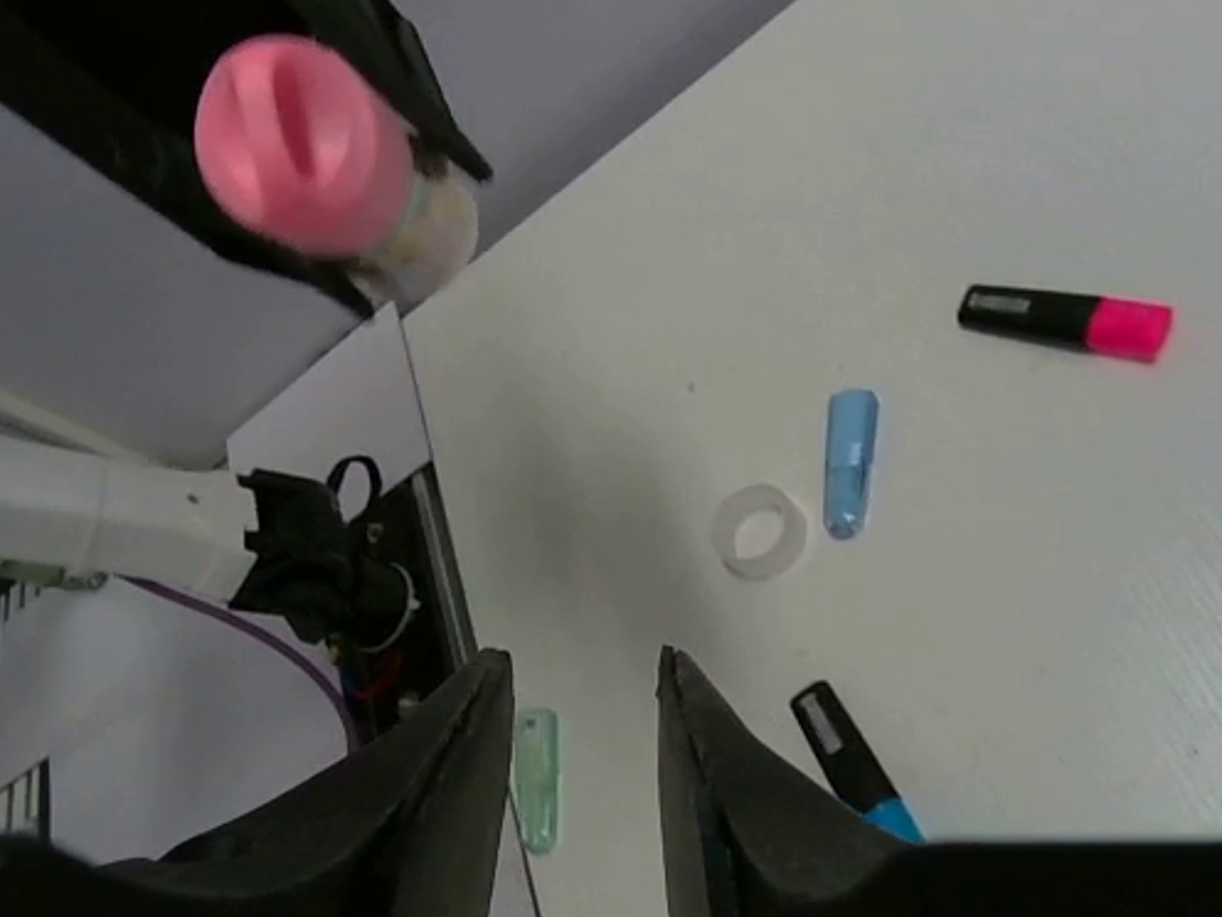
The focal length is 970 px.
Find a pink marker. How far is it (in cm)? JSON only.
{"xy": [1109, 326], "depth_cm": 47.2}
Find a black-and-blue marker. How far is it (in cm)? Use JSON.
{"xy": [853, 770], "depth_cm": 46.8}
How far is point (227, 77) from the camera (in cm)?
20.3
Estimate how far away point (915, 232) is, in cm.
57.2
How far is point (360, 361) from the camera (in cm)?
83.9
